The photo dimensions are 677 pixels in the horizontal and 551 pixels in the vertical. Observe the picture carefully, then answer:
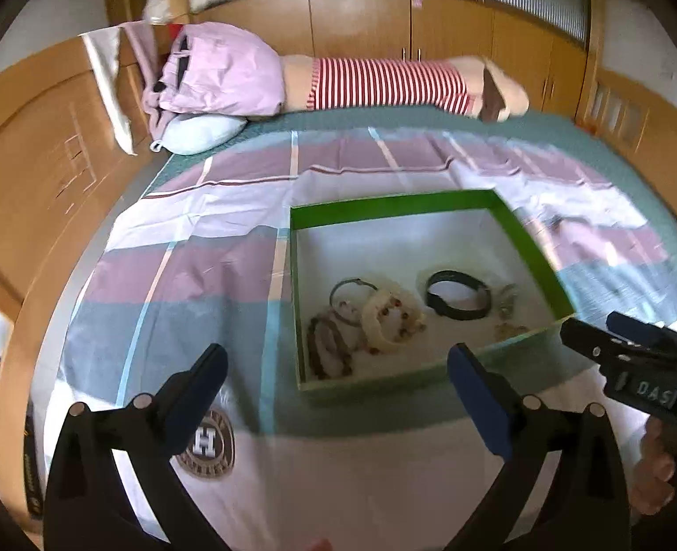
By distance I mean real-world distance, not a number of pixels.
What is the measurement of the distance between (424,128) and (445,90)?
253 mm

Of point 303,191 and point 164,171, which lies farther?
point 164,171

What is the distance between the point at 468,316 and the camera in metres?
0.267

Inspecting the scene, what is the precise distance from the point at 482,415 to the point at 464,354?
0.092 feet

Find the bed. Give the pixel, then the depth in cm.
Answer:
(195, 261), 35.5 cm

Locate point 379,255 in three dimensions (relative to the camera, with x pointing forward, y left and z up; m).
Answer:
(0.342, -0.052, 0.025)

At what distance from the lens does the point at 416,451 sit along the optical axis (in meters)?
0.201

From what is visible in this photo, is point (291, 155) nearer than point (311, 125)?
Yes

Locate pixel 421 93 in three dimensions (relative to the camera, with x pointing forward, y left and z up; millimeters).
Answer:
(704, -270, 584)

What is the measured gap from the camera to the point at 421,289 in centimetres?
30.9

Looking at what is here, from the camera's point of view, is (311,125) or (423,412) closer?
(423,412)

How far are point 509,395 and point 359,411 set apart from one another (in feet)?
0.610

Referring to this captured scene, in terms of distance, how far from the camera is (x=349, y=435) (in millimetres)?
216

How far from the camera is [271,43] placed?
716mm

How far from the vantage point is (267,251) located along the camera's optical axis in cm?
36.0

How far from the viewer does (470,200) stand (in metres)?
0.323

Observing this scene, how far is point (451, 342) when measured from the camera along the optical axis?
0.264m

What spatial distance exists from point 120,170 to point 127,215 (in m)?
0.138
